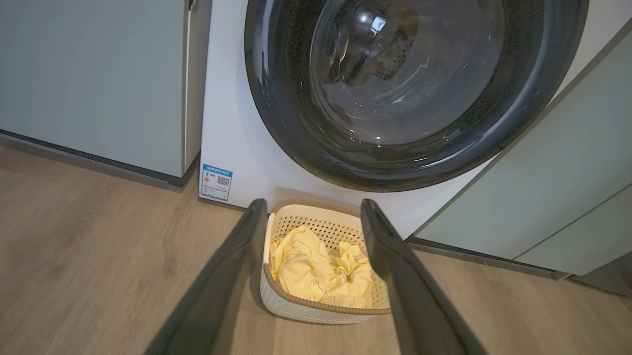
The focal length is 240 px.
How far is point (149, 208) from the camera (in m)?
0.60
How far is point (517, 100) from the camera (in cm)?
37.9
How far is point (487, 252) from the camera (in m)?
0.77
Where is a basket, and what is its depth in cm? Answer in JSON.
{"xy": [332, 221], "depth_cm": 60.5}
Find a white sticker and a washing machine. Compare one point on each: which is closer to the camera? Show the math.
White sticker: pixel (216, 176), depth ~ 57.2 cm
Washing machine: pixel (372, 94), depth ~ 44.3 cm
Depths: 44.3 < 57.2
Closer to the camera: washing machine
